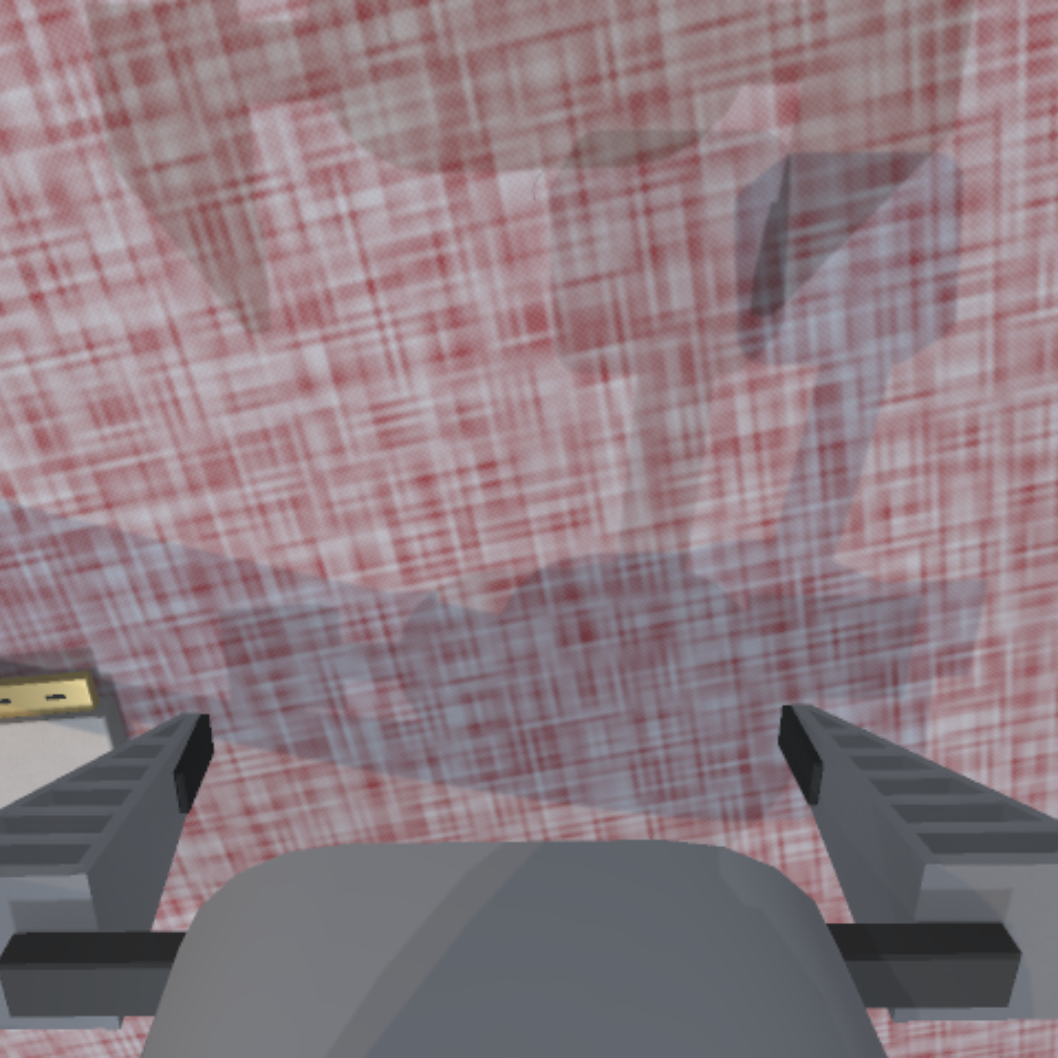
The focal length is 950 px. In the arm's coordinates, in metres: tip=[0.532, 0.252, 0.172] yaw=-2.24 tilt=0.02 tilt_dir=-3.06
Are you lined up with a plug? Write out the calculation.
Plug: at (34, 732)
Going straight down, the gripper lands at: (483, 554)
Gap right in the picture ≈ -0.118 m
Gap up in the picture ≈ -0.043 m
Picture right, in the arm's axes = (cos(yaw), sin(yaw)) = (cos(-2.24), sin(-2.24)) = (-0.620, -0.784)
Picture up, in the arm's axes = (-sin(yaw), cos(yaw)) = (0.784, -0.620)
Move = gap right × picture right + gap up × picture up = -0.118 × (-0.620, -0.784) + (-0.043) × (0.784, -0.620) = (0.039, 0.119) m
Target = tip + move = (0.532, 0.252) + (0.039, 0.119) = (0.571, 0.371) m
Length of the move = √(0.039² + 0.119²) = 0.125 m
Lined up (within 0.02 m)? 0.125 ≥ 0.02, so no
